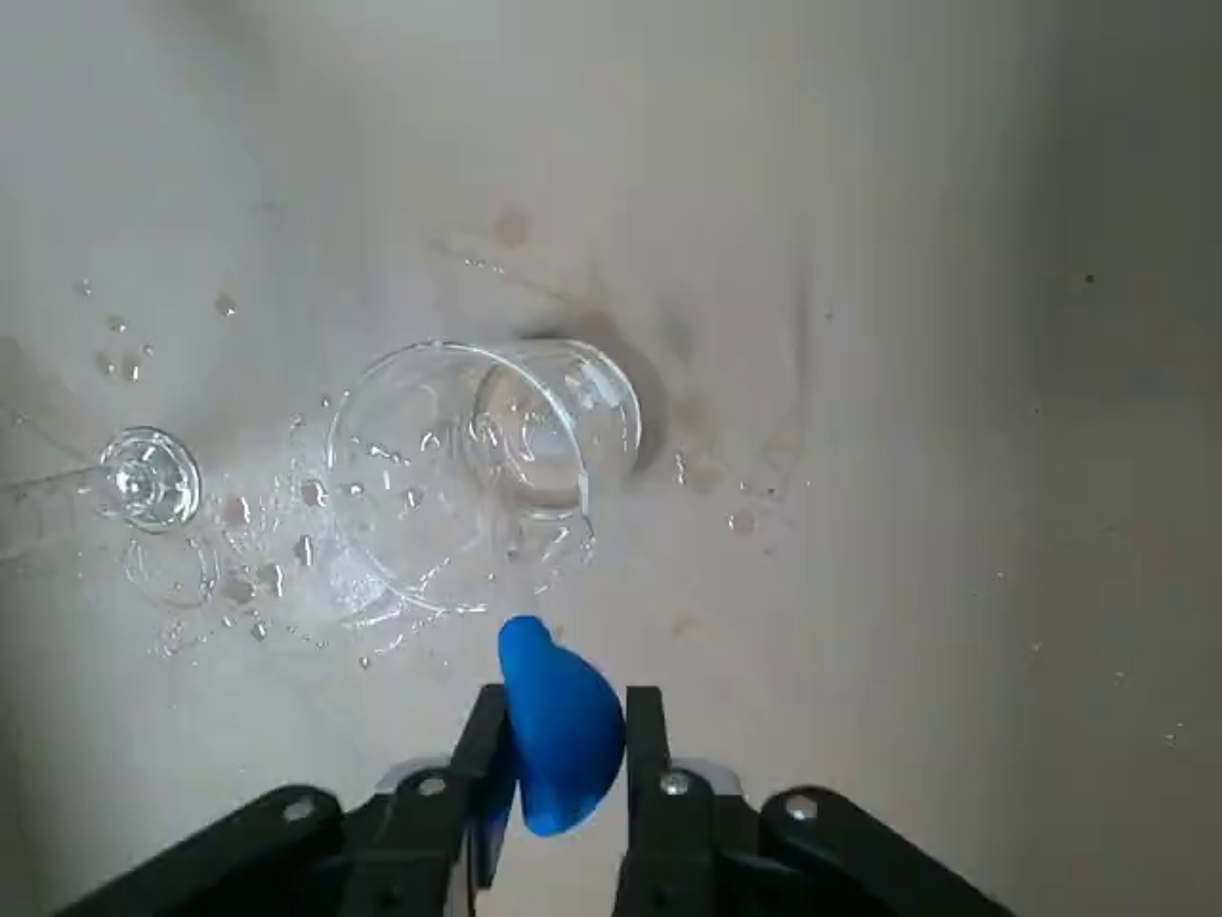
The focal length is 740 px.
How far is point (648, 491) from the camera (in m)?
0.355
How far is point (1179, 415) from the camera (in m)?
0.304
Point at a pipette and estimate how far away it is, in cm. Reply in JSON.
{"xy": [558, 726], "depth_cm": 13.6}
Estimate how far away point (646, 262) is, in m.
0.334
